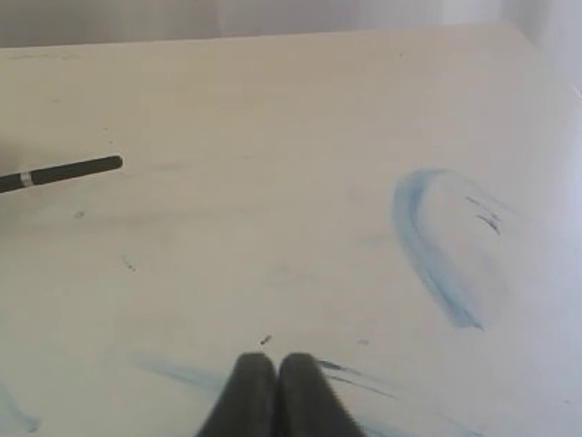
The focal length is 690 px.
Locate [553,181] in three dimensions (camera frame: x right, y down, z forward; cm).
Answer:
(17.7, -2.5, 48.0)

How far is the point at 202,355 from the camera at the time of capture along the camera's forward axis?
346mm

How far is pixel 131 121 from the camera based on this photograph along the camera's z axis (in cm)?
56.6

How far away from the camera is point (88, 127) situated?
55.9 cm

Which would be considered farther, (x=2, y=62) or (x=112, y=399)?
(x=2, y=62)

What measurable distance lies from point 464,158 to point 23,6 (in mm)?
535

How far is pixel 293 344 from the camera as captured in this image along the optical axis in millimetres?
352

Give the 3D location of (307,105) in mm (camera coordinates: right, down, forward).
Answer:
(14, -96, 586)

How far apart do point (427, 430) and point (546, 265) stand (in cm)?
14.4

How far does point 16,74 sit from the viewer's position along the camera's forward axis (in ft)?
2.15

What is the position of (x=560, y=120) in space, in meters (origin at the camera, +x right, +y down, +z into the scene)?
(0.208, -0.076, 0.552)

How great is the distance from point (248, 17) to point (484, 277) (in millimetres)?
502

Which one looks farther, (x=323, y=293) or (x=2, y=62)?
(x=2, y=62)

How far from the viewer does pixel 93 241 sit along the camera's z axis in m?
0.43

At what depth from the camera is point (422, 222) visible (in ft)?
1.45

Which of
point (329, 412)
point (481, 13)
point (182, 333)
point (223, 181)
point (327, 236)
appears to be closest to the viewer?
point (329, 412)

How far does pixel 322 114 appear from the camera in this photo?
22.37 inches

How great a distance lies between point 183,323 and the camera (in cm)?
36.7

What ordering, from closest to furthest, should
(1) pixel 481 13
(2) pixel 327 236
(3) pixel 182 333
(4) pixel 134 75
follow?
(3) pixel 182 333
(2) pixel 327 236
(4) pixel 134 75
(1) pixel 481 13

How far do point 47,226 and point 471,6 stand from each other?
557 mm

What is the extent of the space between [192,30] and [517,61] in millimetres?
361

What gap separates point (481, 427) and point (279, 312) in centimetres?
11.7

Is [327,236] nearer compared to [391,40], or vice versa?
[327,236]
